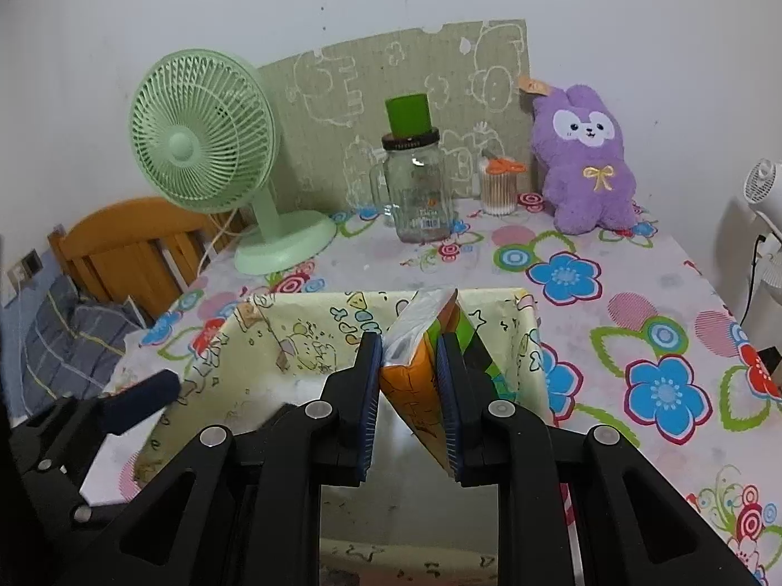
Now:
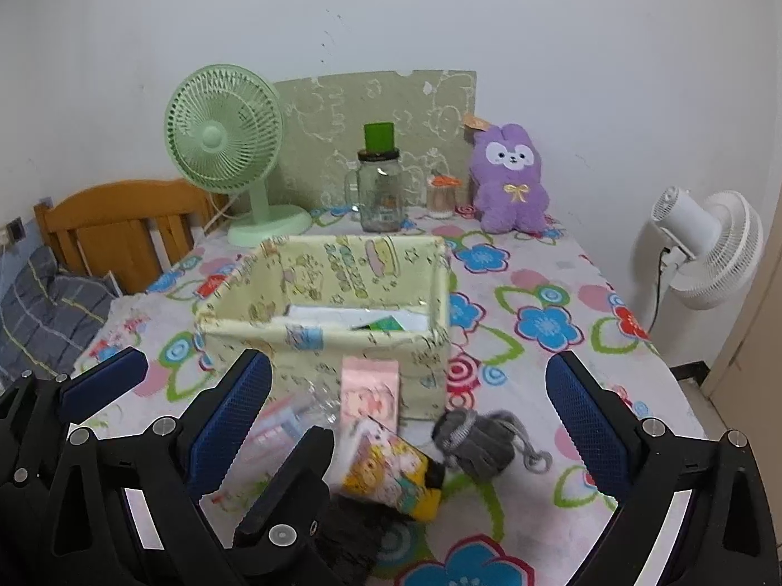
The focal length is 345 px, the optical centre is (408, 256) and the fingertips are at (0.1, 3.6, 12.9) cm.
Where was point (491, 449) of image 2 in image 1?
out of view
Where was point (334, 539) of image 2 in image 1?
out of view
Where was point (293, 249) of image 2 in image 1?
[285, 314]
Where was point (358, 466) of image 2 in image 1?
out of view
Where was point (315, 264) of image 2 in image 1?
[321, 335]
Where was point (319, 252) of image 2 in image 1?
[323, 320]
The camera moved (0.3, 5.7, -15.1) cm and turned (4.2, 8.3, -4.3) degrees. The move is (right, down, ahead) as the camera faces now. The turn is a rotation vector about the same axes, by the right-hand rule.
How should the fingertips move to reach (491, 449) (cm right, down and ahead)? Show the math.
Same point in image 1: out of view, so can't triangulate
Estimated depth ≈ 20.6 cm
Right of the camera ≈ 5.8 cm
Down from the camera ≈ 13.3 cm
Offset = (right, down, depth) - fingertips = (5.8, 13.3, 20.6) - (0.1, 3.6, 12.9) = (5.7, 9.7, 7.7) cm
Is that point where the fingertips would close? no
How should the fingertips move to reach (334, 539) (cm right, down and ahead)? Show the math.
Same point in image 1: out of view, so can't triangulate
Estimated depth ≈ 14.7 cm
Right of the camera ≈ -4.3 cm
Down from the camera ≈ 16.5 cm
Offset = (right, down, depth) - fingertips = (-4.3, 16.5, 14.7) - (0.1, 3.6, 12.9) = (-4.4, 12.9, 1.8) cm
Is that point where the fingertips would close? no
